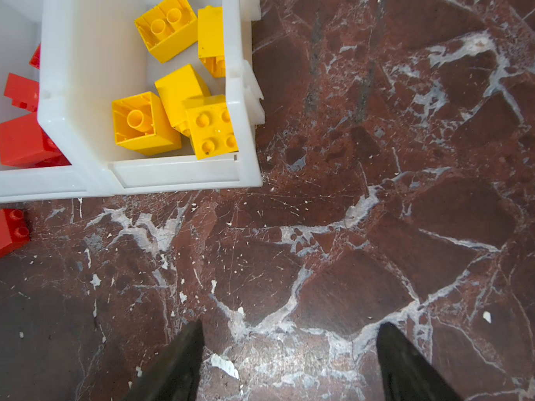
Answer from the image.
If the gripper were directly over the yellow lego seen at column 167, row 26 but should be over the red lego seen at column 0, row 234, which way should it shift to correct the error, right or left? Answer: Left.
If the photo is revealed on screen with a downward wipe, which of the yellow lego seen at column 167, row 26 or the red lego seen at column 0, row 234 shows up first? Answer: The yellow lego.
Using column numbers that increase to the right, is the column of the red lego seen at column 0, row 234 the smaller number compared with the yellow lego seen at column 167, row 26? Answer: Yes.
